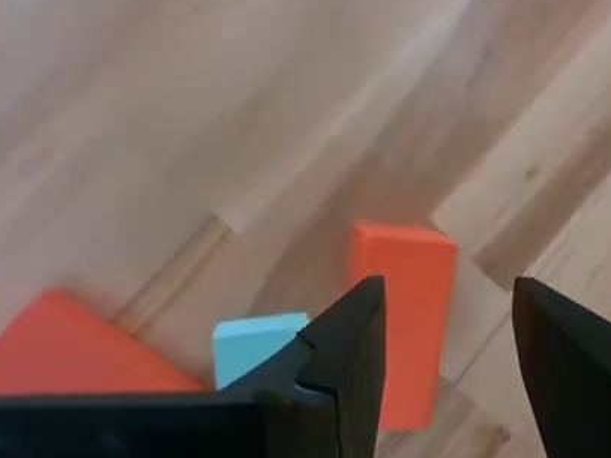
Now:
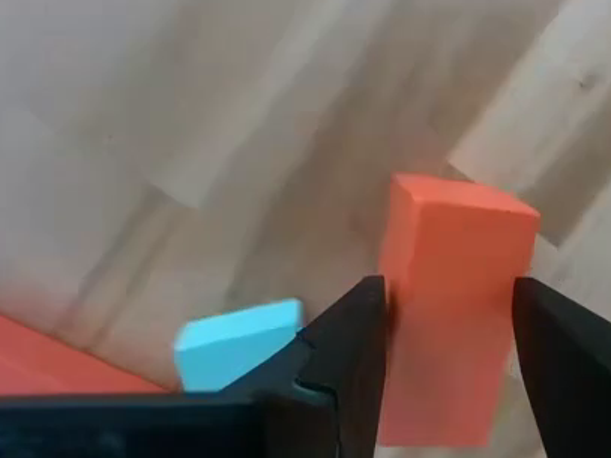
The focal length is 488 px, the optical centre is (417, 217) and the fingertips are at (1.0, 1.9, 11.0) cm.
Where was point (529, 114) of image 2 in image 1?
[490, 191]
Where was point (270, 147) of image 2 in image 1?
[303, 194]
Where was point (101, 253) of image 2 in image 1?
[161, 261]
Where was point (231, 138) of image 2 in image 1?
[275, 185]
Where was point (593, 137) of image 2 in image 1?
[535, 212]
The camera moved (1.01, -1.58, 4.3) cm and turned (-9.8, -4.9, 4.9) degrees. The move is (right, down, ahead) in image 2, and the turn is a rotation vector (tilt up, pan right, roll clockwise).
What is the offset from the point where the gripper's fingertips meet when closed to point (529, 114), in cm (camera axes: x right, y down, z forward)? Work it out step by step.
Same point in image 1: (490, 191)
Lens distortion: small
Without the rotation = (490, 191) rotated by (9.8, 4.9, -4.9) degrees = (530, 96)
Parallax in y = 96 - 114 = -18 px
Pixels from centre = 96 - 217 = -121 px
Depth = (focal length * move down - pixels from centre * move ahead) / parallax = (488 * (-1.58) - (-121) * 4.3) / (-18) = (-771.04 - (-520.3)) / (-18) = -250.74 / (-18) = 13.9 cm
Right of the camera = (x - centre x) * depth / focal length = (529 - 417) * 13.9 / 488 = 3.2 cm
Down from the camera = (y - centre y) * depth / focal length = (114 - 217) * 13.9 / 488 = -2.9 cm
From the fingertips = (right, down, depth) - fingertips = (3.2, -2.9, 13.9) - (1.0, 1.9, 11.0) = (2.2, -4.8, 2.9) cm
Is that point where the fingertips would close? no
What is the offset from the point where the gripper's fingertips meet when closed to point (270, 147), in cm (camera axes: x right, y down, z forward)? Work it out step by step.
Same point in image 1: (303, 194)
Lens distortion: small
Without the rotation = (303, 194) rotated by (9.8, 4.9, -4.9) degrees = (339, 118)
Parallax in x = 339 - 270 = 69 px
Pixels from centre = 339 - 417 = -78 px
Depth = (focal length * move right - pixels from centre * move ahead) / parallax = (488 * 1.01 - (-78) * 4.3) / 69 = (492.88 - (-335.4)) / 69 = 828.28 / 69 = 12.0 cm
Right of the camera = (x - centre x) * depth / focal length = (270 - 417) * 12.0 / 488 = -3.6 cm
Down from the camera = (y - centre y) * depth / focal length = (147 - 217) * 12.0 / 488 = -1.7 cm
From the fingertips = (right, down, depth) - fingertips = (-3.6, -1.7, 12.0) - (1.0, 1.9, 11.0) = (-4.6, -3.6, 1.0) cm
Is that point where the fingertips would close? no
